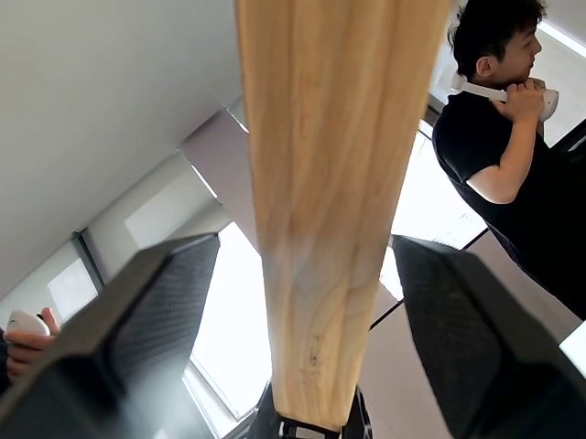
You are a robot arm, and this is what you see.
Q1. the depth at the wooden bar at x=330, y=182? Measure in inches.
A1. Its depth is about 2.8 in.

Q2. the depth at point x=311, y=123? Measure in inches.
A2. Its depth is about 2.5 in.

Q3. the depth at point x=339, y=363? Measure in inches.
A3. Its depth is about 4.4 in.

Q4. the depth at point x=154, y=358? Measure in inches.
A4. Its depth is about 2.6 in.

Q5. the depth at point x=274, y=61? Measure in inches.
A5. Its depth is about 2.2 in.

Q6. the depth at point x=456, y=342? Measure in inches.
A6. Its depth is about 2.5 in.

